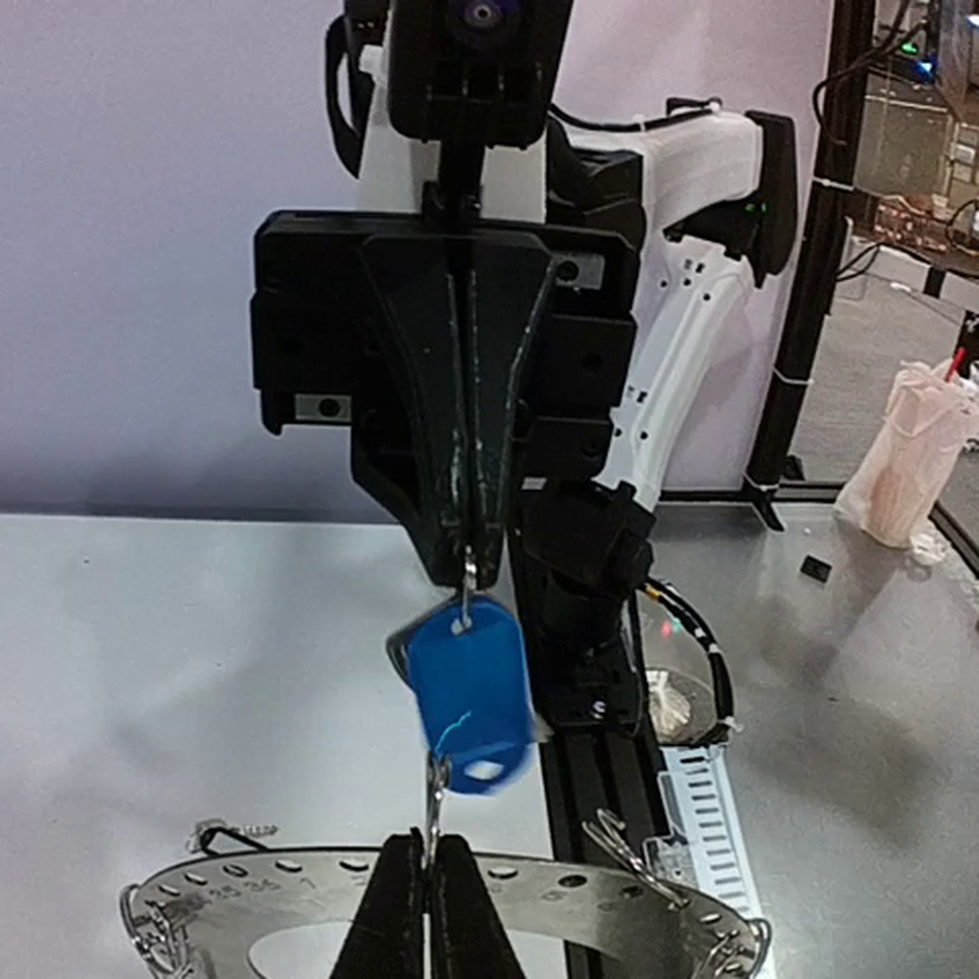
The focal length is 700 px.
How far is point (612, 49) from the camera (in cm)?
48.4
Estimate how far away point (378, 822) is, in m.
0.41
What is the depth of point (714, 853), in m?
0.38
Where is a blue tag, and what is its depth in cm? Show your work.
Pixel: (468, 674)
Edges: (421, 710), (528, 684)
Span in pixels = sqrt((528 - 421)^2 + (710 - 684)^2) = 110 px
True span: about 2.0 cm
Distance from the camera = focal length * true span / span in pixels = 700 * 2.0 / 110 = 12.7 cm
